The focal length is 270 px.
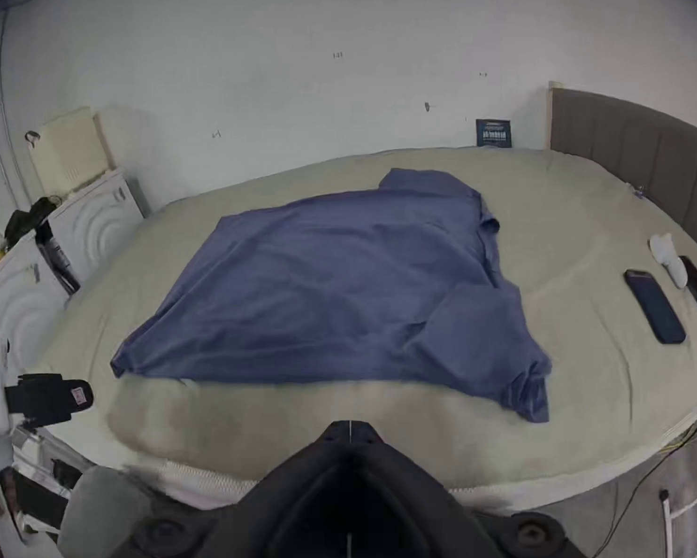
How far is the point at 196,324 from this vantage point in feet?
1.135

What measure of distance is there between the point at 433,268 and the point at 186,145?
1412 millimetres

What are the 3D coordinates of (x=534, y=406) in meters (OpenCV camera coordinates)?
(0.171, 0.112, 0.185)

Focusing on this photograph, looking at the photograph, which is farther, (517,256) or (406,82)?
(406,82)

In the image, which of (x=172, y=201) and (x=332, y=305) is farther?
(x=172, y=201)

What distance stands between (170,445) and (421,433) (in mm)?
269

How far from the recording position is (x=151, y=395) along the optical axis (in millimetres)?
272

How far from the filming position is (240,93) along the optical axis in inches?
38.70

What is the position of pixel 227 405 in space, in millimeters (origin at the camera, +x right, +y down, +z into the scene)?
(-134, 135, 251)

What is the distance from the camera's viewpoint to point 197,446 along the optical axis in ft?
0.697

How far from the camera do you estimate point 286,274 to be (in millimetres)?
399

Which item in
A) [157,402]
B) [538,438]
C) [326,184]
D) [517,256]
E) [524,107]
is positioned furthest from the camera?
[524,107]

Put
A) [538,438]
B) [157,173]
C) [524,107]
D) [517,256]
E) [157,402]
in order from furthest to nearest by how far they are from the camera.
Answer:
[157,173] > [524,107] > [517,256] > [157,402] > [538,438]

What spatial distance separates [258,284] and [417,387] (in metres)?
0.274

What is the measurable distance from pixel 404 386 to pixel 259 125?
1266 millimetres

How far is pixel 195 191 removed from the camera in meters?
1.282

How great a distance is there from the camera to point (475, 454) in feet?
0.572

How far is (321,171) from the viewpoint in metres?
0.943

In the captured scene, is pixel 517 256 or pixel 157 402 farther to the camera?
pixel 517 256

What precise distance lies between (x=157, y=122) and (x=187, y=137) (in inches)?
8.62

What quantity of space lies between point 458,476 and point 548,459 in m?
0.085

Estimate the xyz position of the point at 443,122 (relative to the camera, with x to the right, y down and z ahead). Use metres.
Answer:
(0.415, -0.711, 1.028)

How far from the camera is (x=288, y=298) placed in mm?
357
